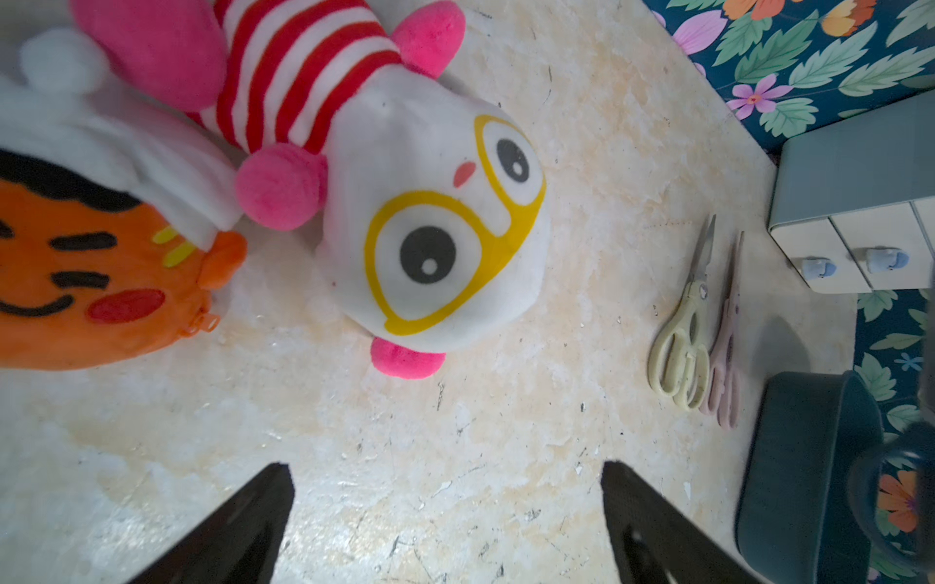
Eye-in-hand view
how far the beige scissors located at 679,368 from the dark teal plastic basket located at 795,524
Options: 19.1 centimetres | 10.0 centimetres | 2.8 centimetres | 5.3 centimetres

19.1 centimetres

